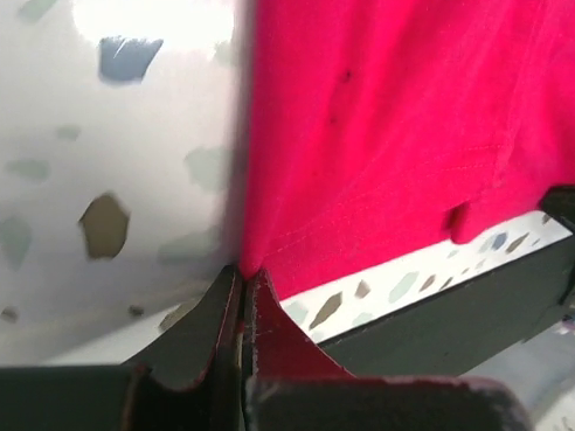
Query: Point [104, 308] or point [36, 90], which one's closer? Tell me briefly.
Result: Between point [36, 90] and point [104, 308], the one more in the foreground is point [36, 90].
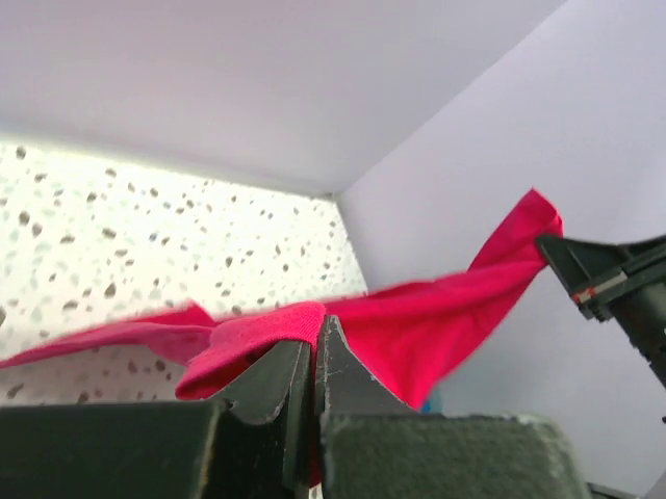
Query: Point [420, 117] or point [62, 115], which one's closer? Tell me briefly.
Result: Between point [62, 115] and point [420, 117], the one more in the foreground is point [62, 115].
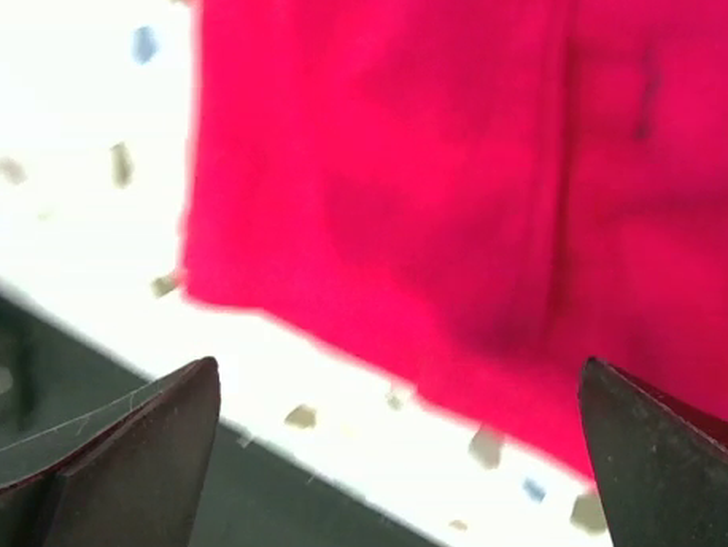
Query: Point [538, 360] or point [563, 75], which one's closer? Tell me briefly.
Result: Between point [563, 75] and point [538, 360], the one more in the foreground is point [563, 75].
